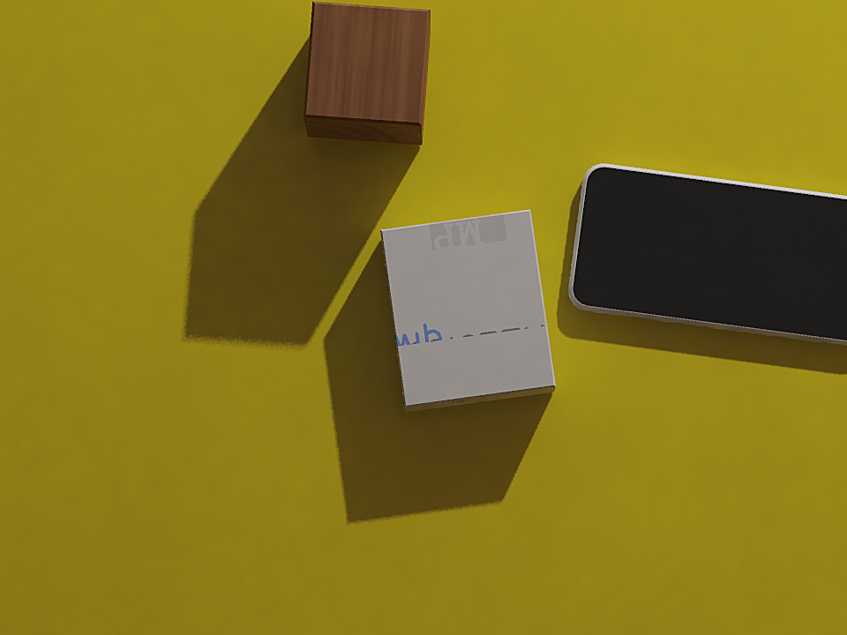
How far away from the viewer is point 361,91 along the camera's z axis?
1.545m

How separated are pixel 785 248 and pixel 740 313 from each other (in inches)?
1.49

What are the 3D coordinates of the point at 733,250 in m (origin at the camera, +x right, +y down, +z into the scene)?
(0.147, -0.032, 1.583)

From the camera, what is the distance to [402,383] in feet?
5.107

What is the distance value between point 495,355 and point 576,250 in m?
0.068

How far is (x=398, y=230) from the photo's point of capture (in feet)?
5.134

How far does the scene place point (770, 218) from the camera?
62.40 inches

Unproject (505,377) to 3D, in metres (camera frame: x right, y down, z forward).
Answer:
(0.038, 0.028, 1.557)

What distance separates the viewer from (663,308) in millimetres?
1580

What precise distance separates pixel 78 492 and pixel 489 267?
22.1cm

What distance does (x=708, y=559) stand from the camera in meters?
1.574

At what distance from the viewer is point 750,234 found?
158.4cm

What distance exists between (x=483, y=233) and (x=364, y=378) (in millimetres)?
91

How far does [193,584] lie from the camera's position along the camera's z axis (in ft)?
5.165
